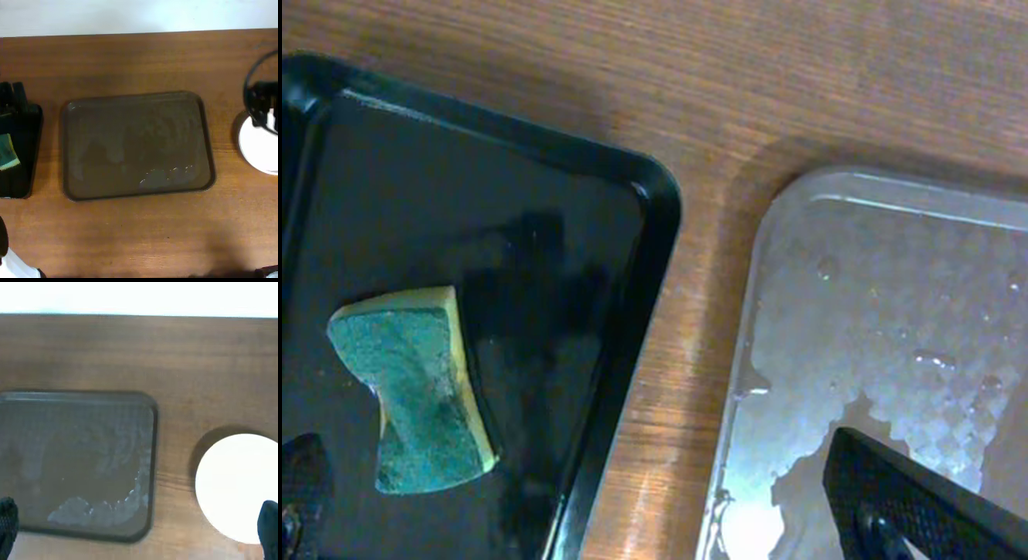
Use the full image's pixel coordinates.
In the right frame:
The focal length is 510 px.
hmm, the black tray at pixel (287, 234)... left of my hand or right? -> Left, as far as I can tell.
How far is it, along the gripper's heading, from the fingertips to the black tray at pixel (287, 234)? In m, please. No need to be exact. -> 0.16 metres in the pointing direction.
